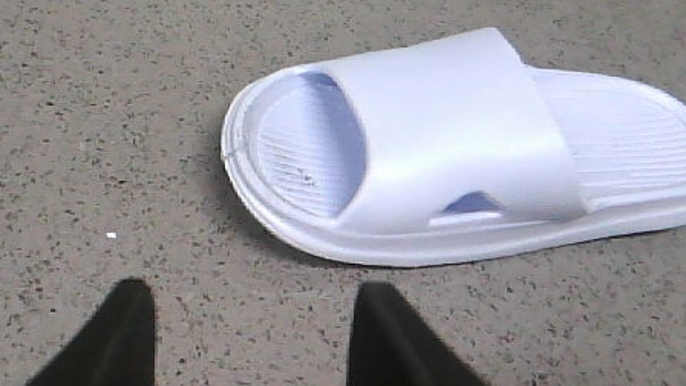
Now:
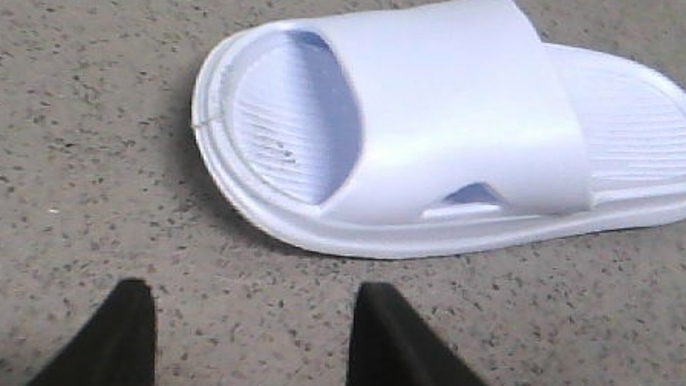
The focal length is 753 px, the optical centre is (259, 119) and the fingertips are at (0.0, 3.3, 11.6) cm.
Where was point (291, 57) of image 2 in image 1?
[309, 96]
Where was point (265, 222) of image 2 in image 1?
[289, 235]
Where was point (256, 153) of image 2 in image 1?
[278, 178]
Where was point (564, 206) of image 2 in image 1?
[561, 211]
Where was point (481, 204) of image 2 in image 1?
[484, 212]
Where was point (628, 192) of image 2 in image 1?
[629, 197]
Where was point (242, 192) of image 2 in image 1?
[267, 210]
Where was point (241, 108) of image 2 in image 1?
[264, 141]
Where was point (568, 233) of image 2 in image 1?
[579, 239]
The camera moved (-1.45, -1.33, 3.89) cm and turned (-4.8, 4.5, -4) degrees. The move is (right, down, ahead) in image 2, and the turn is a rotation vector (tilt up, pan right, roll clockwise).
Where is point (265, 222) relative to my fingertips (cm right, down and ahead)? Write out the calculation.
Match in image 1: (289, 235)
Lens distortion: small
Without the rotation = (289, 235) rotated by (4.8, -4.5, 4) degrees = (224, 171)
Disparity in y = 171 - 222 = -51 px
Pixels from centre = 171 - 119 = 52 px
Depth = (focal length × move down - pixels from centre × move ahead) / disparity = (753 × (-1.33) - 52 × 3.89) / (-51) = (-1001.49 - 202.28) / (-51) = -1203.77 / (-51) = 23.6 cm
Right of the camera = (x - centre x) × depth / focal length = (265 - 259) × 23.6 / 753 = 0.2 cm
Down from the camera = (y - centre y) × depth / focal length = (222 - 119) × 23.6 / 753 = 3.2 cm
From the fingertips = (right, down, depth) - fingertips = (0.2, 3.2, 23.6) - (0.0, 3.3, 11.6) = (0.2, -0.1, 12.0) cm
Between the fingers? no
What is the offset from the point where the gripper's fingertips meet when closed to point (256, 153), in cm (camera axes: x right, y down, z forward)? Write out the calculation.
Match in image 1: (278, 178)
Lens distortion: small
Without the rotation = (278, 178) rotated by (4.8, -4.5, 4) degrees = (217, 114)
Disparity in x = 217 - 256 = -39 px
Pixels from centre = 217 - 259 = -42 px
Depth = (focal length × move right - pixels from centre × move ahead) / disparity = (753 × (-1.45) - (-42) × 3.89) / (-39) = (-1091.85 - (-163.38)) / (-39) = -928.47 / (-39) = 23.8 cm
Right of the camera = (x - centre x) × depth / focal length = (256 - 259) × 23.8 / 753 = -0.1 cm
Down from the camera = (y - centre y) × depth / focal length = (153 - 119) × 23.8 / 753 = 1.1 cm
From the fingertips = (right, down, depth) - fingertips = (-0.1, 1.1, 23.8) - (0.0, 3.3, 11.6) = (-0.1, -2.2, 12.2) cm
Between the fingers? no
